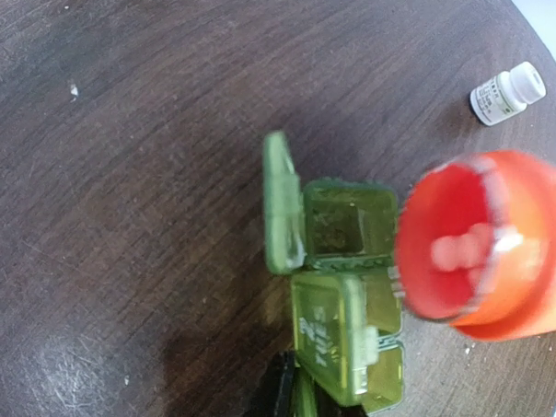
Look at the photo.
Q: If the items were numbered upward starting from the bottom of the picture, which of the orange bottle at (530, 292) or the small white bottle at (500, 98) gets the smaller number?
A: the orange bottle
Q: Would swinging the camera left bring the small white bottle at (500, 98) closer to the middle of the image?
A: no
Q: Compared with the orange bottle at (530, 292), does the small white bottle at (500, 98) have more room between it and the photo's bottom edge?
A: yes
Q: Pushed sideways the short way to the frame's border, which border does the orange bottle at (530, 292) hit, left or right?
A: right
